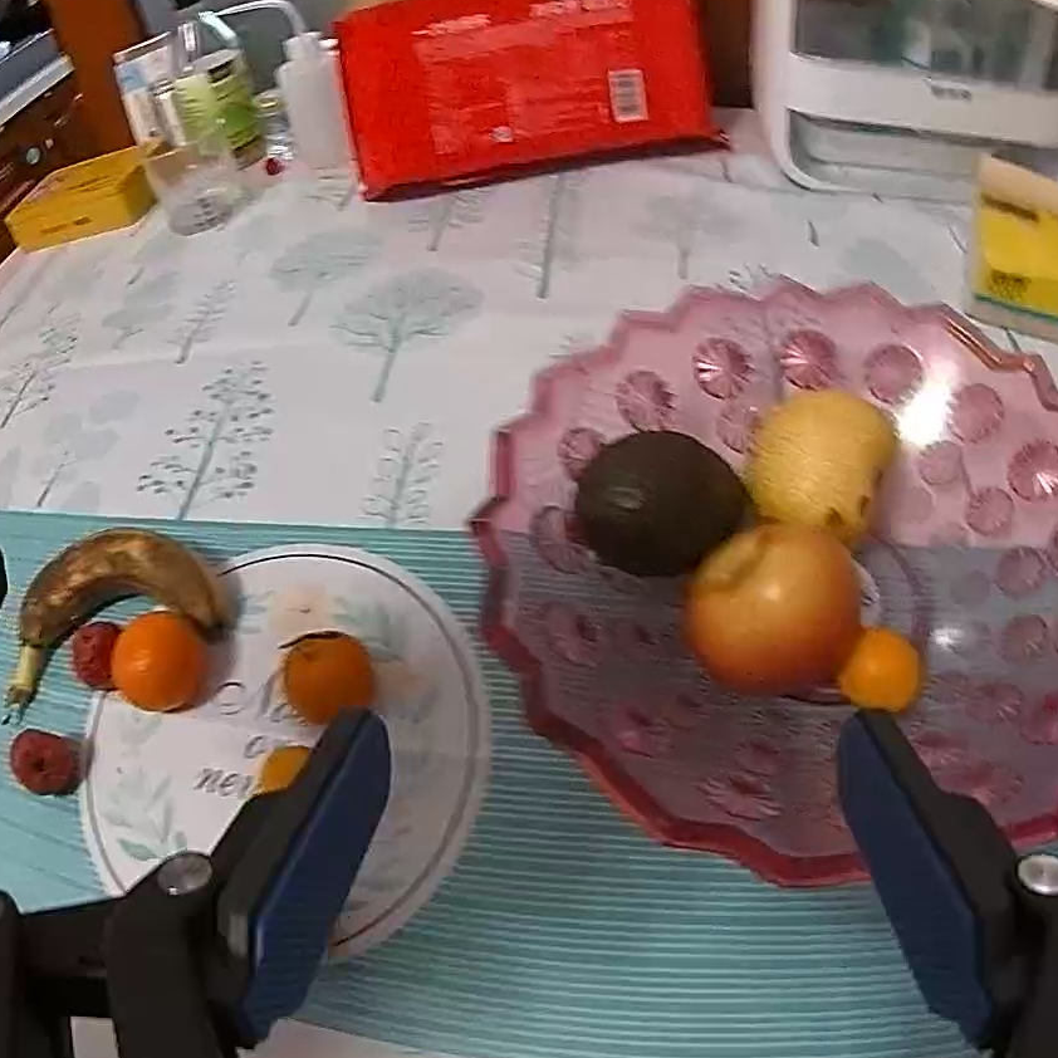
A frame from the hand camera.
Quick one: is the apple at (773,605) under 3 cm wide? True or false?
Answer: false
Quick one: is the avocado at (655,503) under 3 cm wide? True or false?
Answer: false
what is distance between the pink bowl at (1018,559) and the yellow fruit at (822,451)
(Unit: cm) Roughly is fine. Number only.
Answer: 11
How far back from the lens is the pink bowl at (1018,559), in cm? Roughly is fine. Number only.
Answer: 31
